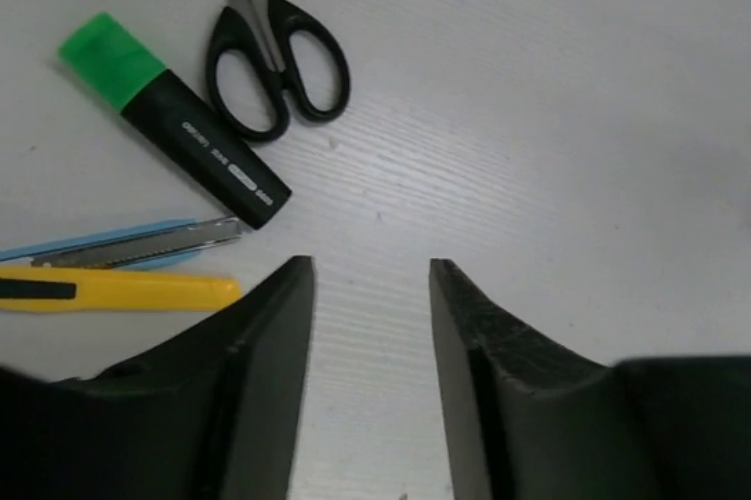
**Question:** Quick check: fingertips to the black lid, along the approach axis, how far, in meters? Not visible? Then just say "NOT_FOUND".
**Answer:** NOT_FOUND

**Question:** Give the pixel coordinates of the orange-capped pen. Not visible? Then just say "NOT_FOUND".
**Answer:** NOT_FOUND

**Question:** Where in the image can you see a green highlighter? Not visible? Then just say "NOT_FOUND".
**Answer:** 174,119

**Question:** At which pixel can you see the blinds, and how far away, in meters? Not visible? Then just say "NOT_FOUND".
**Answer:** NOT_FOUND

